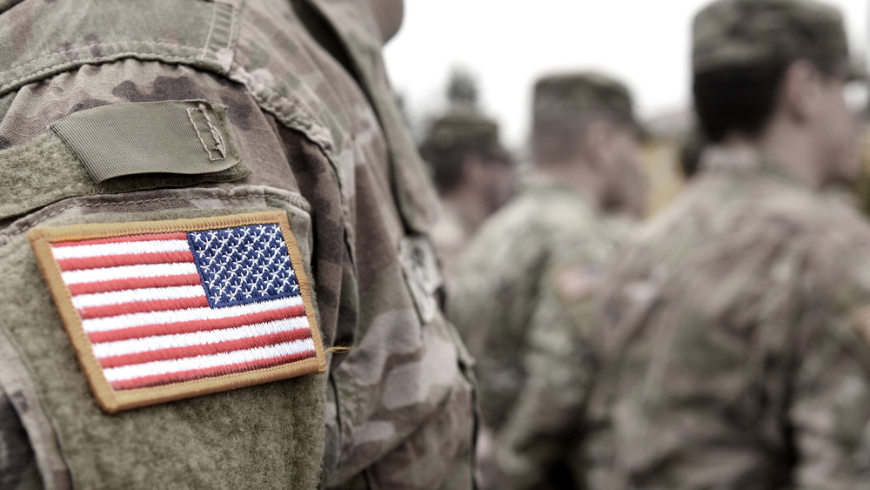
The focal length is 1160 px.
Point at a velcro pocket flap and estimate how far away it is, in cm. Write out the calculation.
Pixel: (150, 138)
Opposite edges: (51, 130), (230, 138)
Size in pixels = √((230 - 51)² + (138 - 130)²) = 179 px
Real size ≈ 5.8 cm
Distance from the camera = focal length × real size / size in pixels = 1160 × 5.8 / 179 = 37.6 cm
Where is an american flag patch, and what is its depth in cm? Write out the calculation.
Pixel: (182, 305)
Opposite edges: (51, 292), (312, 316)
Size in pixels = √((312 - 51)² + (316 - 292)²) = 262 px
Real size ≈ 8.3 cm
Distance from the camera = focal length × real size / size in pixels = 1160 × 8.3 / 262 = 36.7 cm
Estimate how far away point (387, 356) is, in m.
0.429
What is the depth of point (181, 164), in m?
0.374
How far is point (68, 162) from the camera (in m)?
0.368
